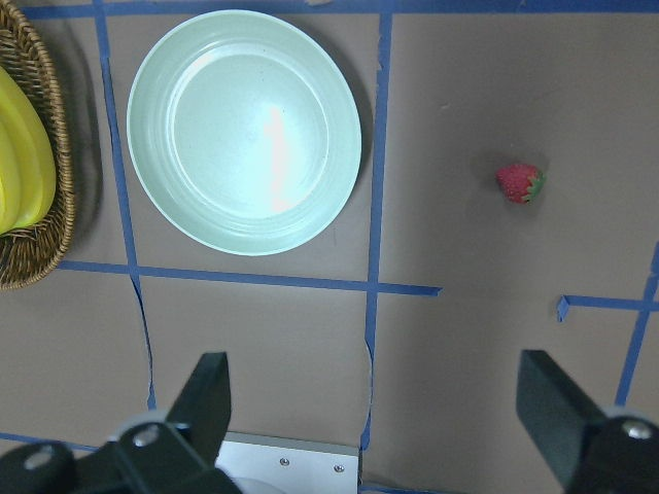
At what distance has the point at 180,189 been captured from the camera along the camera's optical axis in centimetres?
42.6

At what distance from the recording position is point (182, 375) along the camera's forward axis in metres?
0.51

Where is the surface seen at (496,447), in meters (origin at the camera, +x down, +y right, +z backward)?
(0.205, 0.162, -0.489)

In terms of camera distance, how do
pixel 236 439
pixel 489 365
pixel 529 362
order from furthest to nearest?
pixel 236 439 → pixel 489 365 → pixel 529 362

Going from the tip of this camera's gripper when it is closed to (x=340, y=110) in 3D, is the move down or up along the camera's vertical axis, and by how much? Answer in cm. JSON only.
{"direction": "up", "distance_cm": 14.5}

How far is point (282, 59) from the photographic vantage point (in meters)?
0.38

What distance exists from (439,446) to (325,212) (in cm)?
27.7

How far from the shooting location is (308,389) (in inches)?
19.56

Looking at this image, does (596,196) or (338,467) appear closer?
(596,196)

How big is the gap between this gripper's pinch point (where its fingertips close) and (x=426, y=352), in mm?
319

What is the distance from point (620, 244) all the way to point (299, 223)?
271mm

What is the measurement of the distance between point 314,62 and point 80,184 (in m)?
0.25

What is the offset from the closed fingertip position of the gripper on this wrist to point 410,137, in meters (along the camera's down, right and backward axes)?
(-0.127, 0.048, -0.236)

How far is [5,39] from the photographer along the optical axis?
0.40 m

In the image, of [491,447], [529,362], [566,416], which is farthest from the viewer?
[491,447]

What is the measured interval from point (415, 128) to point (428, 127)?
0.01 meters

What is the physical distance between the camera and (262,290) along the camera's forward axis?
0.46 meters

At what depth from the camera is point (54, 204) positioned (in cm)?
44.4

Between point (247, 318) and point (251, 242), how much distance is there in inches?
3.54

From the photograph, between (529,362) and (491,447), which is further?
(491,447)

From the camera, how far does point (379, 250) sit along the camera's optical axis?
0.43 meters

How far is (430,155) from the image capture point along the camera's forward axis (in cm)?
39.8

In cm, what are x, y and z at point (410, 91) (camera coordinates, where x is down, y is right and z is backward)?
(-12.3, 5.8, -38.3)

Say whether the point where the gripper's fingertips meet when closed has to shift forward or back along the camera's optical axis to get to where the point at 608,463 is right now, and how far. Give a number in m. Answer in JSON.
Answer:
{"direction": "back", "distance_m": 0.071}

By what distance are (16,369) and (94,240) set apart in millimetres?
208

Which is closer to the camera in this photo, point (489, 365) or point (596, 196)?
point (596, 196)

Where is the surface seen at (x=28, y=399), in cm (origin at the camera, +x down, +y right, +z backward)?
(18.0, -36.0, -55.9)
